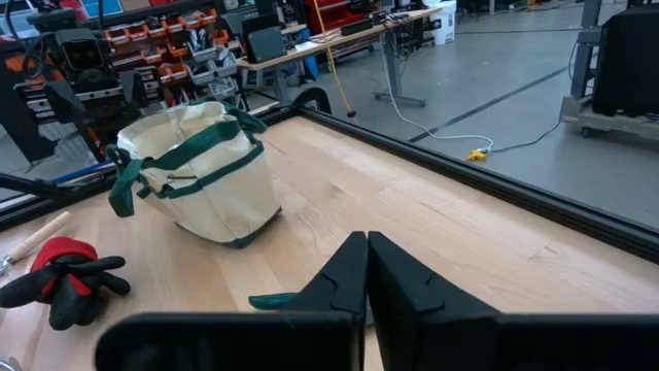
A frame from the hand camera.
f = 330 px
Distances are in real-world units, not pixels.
So how far is pixel x=431, y=279 from pixel x=89, y=232?
Estimated: 0.61 meters.
So how far is pixel x=476, y=64 from pixel x=337, y=91?
Estimated: 1.66 meters.
So how far is pixel x=197, y=78 from pixel x=451, y=113?
Estimated: 2.01 meters.
Say the depth of pixel x=431, y=279.
I'd say 0.07 meters.
which one closer to camera, pixel x=89, y=232 or pixel x=476, y=64?
Pixel x=89, y=232 is closest.
